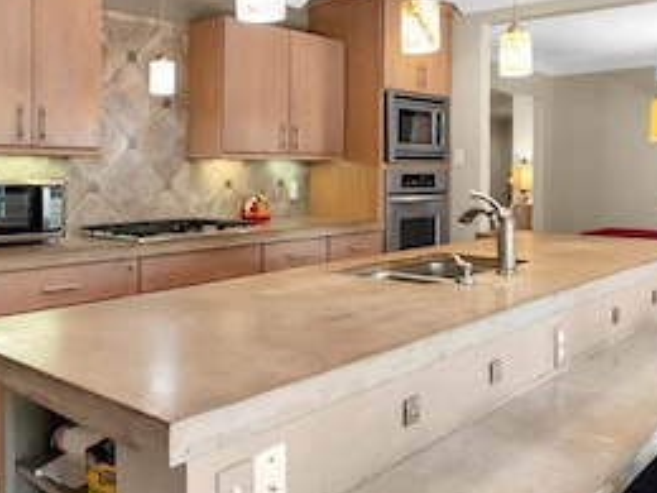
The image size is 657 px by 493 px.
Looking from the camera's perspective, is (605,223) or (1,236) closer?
(1,236)

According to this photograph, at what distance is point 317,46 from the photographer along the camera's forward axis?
481cm

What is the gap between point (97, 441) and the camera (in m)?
1.45

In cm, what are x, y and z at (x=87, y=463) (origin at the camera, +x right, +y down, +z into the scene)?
(-46, 42, 146)

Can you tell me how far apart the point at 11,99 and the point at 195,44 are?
1345 mm

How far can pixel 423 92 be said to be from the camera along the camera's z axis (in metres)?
5.13

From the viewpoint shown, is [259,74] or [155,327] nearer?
[155,327]

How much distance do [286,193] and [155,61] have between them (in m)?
1.47

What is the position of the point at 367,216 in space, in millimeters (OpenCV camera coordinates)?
(234, -188, 4887)

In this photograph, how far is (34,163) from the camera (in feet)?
12.0

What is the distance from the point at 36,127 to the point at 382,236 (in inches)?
87.3

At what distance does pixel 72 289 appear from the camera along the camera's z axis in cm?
314

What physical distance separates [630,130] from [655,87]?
1.63ft

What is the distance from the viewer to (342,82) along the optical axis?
4996 mm

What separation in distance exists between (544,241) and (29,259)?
2.16 metres

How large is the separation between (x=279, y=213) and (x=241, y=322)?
137 inches

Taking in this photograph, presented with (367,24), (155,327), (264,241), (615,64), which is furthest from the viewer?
(615,64)

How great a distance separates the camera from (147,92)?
13.7ft

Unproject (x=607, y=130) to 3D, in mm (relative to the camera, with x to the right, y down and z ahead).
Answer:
(3054, -1276, 8790)

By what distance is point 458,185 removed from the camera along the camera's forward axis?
5552mm

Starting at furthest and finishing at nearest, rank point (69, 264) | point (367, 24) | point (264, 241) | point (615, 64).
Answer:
1. point (615, 64)
2. point (367, 24)
3. point (264, 241)
4. point (69, 264)

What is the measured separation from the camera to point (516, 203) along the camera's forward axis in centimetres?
867
